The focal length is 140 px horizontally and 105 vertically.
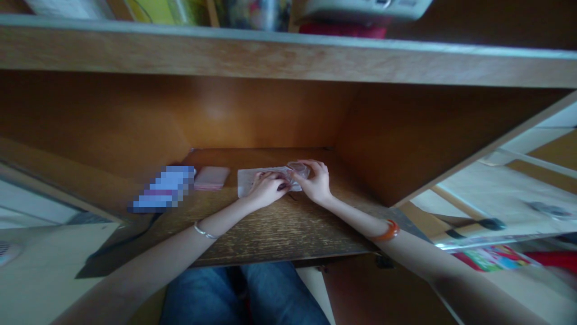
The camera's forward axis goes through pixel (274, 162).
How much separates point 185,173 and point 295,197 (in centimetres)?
30.7

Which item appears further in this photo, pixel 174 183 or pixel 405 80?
pixel 174 183

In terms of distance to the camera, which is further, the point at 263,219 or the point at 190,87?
the point at 190,87

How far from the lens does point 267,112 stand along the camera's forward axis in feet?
1.534

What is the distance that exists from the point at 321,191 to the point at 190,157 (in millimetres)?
460

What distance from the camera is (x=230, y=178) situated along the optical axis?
0.418m

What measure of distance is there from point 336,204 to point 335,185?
144 millimetres

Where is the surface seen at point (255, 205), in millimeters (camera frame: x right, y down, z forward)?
(-41, 119, 303)

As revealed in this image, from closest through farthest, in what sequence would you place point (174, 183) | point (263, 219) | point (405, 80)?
point (405, 80) → point (263, 219) → point (174, 183)

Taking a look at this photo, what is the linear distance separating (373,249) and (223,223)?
286mm

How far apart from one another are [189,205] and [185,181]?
0.102 m

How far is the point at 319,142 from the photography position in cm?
55.8

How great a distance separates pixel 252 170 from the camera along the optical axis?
45.2 cm

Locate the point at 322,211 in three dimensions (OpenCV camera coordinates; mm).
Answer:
(108, 147, 329)

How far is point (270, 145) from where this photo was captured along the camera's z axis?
0.575 meters

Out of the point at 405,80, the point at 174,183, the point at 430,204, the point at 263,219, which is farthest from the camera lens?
the point at 430,204

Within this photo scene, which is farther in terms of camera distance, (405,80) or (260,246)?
(260,246)

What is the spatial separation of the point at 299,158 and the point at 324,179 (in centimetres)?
22.1

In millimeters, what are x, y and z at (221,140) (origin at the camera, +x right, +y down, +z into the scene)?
(-197, -112, 525)

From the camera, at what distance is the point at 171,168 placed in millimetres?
357

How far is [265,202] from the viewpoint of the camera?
1.031 feet

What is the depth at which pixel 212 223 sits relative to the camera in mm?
255

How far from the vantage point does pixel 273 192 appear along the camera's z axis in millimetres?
327
